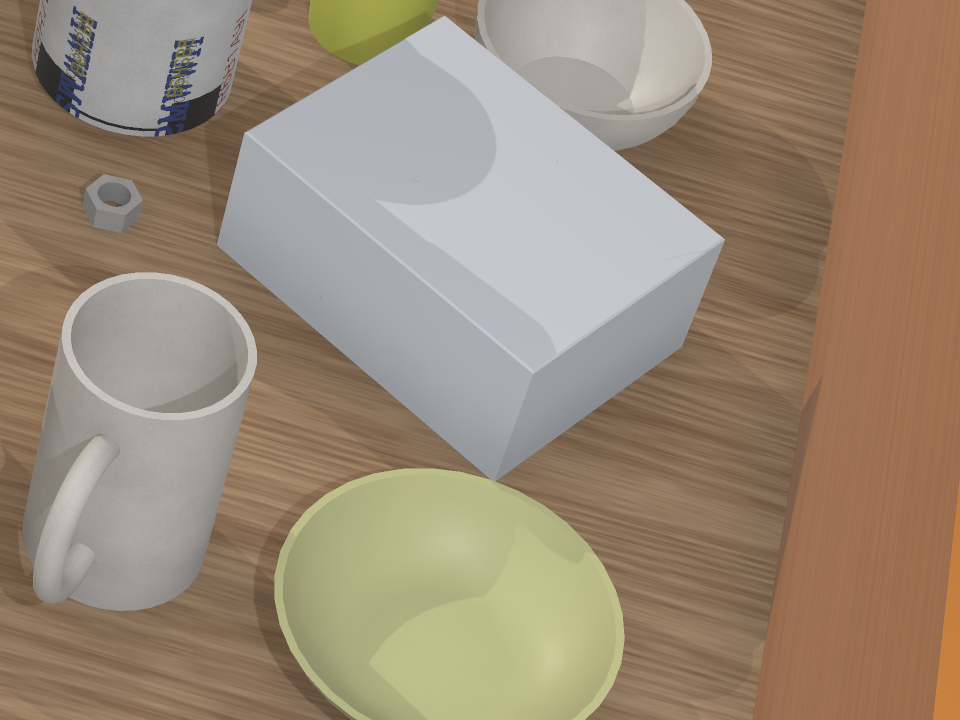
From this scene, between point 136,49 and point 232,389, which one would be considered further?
point 136,49

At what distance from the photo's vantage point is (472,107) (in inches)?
51.09

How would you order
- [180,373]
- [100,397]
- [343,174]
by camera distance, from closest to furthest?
[100,397]
[180,373]
[343,174]

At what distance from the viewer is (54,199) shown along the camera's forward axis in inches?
51.33

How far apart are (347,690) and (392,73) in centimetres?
25.9

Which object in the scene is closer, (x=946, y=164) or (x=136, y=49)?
(x=946, y=164)

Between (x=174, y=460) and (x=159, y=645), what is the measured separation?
0.275 feet

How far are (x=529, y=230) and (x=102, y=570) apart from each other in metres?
0.213

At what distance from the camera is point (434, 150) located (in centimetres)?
127.7

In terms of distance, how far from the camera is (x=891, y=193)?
1.252 m

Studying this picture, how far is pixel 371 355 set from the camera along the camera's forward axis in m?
1.272

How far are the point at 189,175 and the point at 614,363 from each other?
0.615 ft

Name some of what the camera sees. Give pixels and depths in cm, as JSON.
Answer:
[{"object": "bowl", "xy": [447, 602], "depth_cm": 121.1}, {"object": "mug", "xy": [130, 459], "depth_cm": 112.1}]

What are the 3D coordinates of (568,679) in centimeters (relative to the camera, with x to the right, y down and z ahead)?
(3.1, 11.2, 118.8)

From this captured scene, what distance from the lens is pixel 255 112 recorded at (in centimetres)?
136.1

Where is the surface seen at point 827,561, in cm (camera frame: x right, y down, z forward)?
(11.8, 6.8, 115.0)

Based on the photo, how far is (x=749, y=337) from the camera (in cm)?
133.9

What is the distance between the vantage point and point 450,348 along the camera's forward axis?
123.8cm
